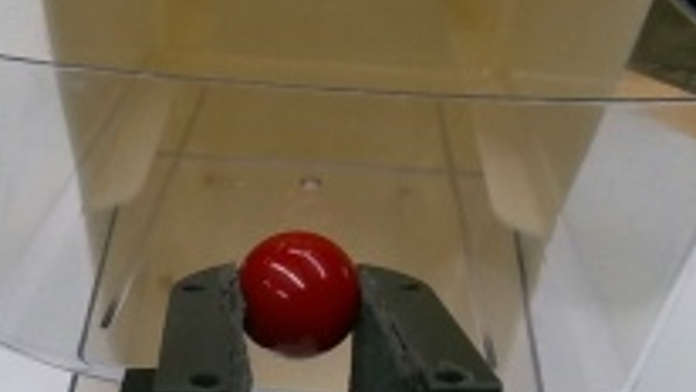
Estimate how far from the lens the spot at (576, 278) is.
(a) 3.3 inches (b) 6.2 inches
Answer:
b
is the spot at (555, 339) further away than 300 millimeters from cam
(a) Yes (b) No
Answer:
b
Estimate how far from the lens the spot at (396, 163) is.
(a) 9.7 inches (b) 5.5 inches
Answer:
b
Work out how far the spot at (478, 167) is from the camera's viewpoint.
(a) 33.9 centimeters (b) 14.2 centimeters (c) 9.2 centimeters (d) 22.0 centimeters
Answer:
b
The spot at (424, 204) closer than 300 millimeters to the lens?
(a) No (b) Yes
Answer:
b
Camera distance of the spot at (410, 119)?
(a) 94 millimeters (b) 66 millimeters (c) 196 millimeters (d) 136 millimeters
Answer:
d
